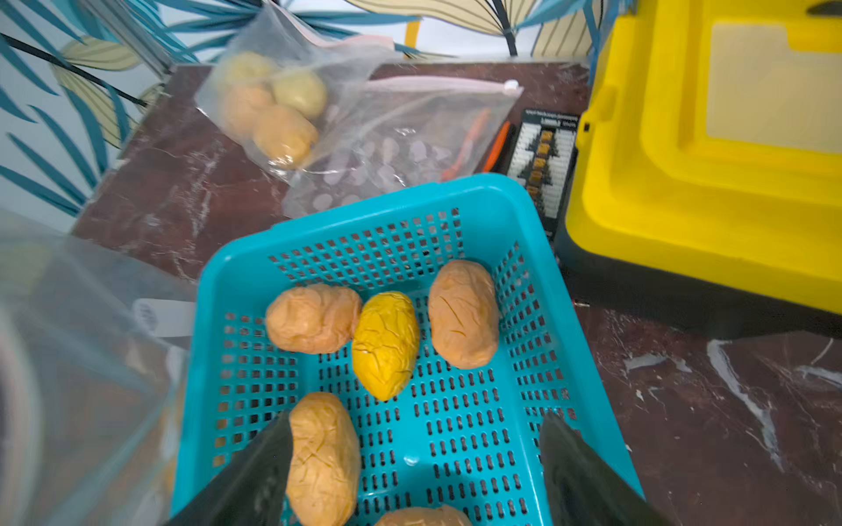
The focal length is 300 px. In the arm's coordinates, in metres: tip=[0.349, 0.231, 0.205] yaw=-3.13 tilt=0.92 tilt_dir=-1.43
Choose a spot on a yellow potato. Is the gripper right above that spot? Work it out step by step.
Yellow potato: pixel (387, 336)
Where the gripper would land: (450, 416)
Offset right in the picture ≈ -0.047 m
Offset up in the picture ≈ 0.057 m
Picture right, in the arm's axes = (cos(yaw), sin(yaw)) = (cos(-3.13), sin(-3.13)) = (-1.000, -0.012)
Picture up, in the arm's axes = (-sin(yaw), cos(yaw)) = (0.012, -1.000)
Move = offset right * picture right + offset up * picture up = -0.047 * (-1.000, -0.012) + 0.057 * (0.012, -1.000) = (0.048, -0.056) m
Target = tip + move = (0.349, 0.231) + (0.048, -0.056) = (0.397, 0.175) m
Length of the move = sqrt(0.048^2 + (-0.056)^2) = 0.074 m
Lined up (within 0.02 m)? 0.074 >= 0.02, so no
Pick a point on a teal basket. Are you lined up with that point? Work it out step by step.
Teal basket: pixel (448, 441)
Where the gripper would land: (450, 416)
Offset right in the picture ≈ -0.002 m
Offset up in the picture ≈ -0.018 m
Picture right, in the arm's axes = (cos(yaw), sin(yaw)) = (cos(-3.13), sin(-3.13)) = (-1.000, -0.012)
Picture up, in the arm's axes = (-sin(yaw), cos(yaw)) = (0.012, -1.000)
Move = offset right * picture right + offset up * picture up = -0.002 * (-1.000, -0.012) + (-0.018) * (0.012, -1.000) = (0.002, 0.018) m
Target = tip + move = (0.349, 0.231) + (0.002, 0.018) = (0.351, 0.249) m
Length of the move = sqrt(0.002^2 + 0.018^2) = 0.018 m
Lined up (within 0.02 m)? 0.018 < 0.02, so yes
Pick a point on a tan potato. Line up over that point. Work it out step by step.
Tan potato: pixel (463, 303)
Where the gripper would land: (450, 416)
Offset right in the picture ≈ 0.017 m
Offset up in the picture ≈ 0.078 m
Picture right, in the arm's axes = (cos(yaw), sin(yaw)) = (cos(-3.13), sin(-3.13)) = (-1.000, -0.012)
Picture up, in the arm's axes = (-sin(yaw), cos(yaw)) = (0.012, -1.000)
Move = offset right * picture right + offset up * picture up = 0.017 * (-1.000, -0.012) + 0.078 * (0.012, -1.000) = (-0.016, -0.078) m
Target = tip + move = (0.349, 0.231) + (-0.016, -0.078) = (0.333, 0.153) m
Length of the move = sqrt((-0.016)^2 + (-0.078)^2) = 0.080 m
Lined up before moving (within 0.02 m)? 0.080 >= 0.02, so no
